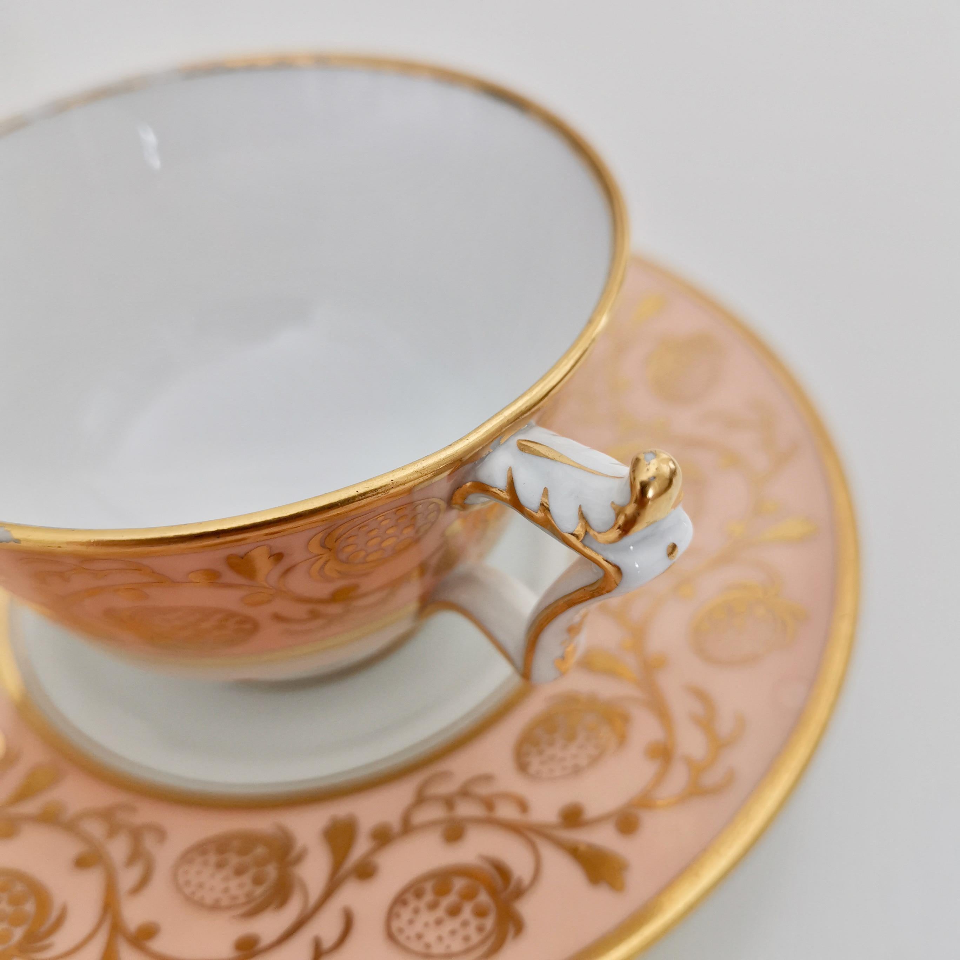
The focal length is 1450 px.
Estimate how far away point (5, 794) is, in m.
0.229
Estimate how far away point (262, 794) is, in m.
0.228
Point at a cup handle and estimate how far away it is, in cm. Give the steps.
Position in the image: (579, 519)
Edge pixels: (487, 634), (648, 450)
Size in pixels = √((648 - 487)² + (634 - 450)²) = 244 px
Physical size ≈ 3.3 cm
Distance = focal length × physical size / size in pixels = 1450 × 3.3 / 244 = 19.6 cm
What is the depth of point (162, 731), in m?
0.240
